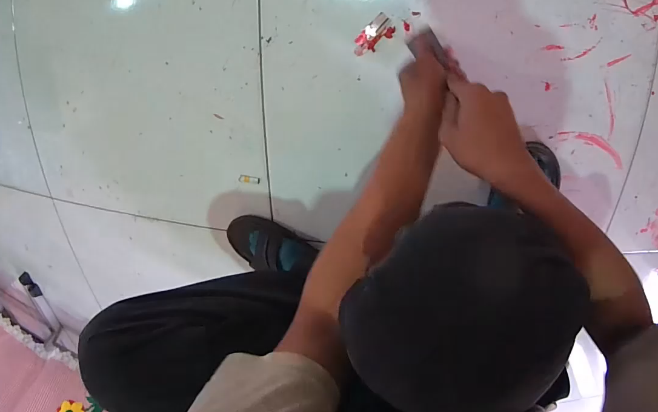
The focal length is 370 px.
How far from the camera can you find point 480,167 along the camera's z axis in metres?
0.313

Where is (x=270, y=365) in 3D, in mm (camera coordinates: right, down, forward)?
(-49, 131, 285)

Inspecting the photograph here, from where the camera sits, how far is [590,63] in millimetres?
404

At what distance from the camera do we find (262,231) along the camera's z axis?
621 millimetres

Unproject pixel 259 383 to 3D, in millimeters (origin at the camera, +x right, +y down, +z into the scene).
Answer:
(-55, 141, 267)

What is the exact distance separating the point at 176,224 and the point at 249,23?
1.371 ft

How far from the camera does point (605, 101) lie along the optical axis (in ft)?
1.395

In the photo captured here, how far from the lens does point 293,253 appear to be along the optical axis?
0.617 m

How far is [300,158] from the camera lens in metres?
0.567

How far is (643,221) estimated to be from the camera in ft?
1.714

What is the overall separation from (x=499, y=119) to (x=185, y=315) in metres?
0.380

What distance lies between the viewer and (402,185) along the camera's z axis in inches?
14.43

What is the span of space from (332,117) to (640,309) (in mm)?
453

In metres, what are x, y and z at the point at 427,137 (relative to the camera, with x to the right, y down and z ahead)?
(0.101, -0.070, 0.370)

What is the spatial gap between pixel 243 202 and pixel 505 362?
1.614ft

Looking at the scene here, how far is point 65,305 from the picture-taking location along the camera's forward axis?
1.159m
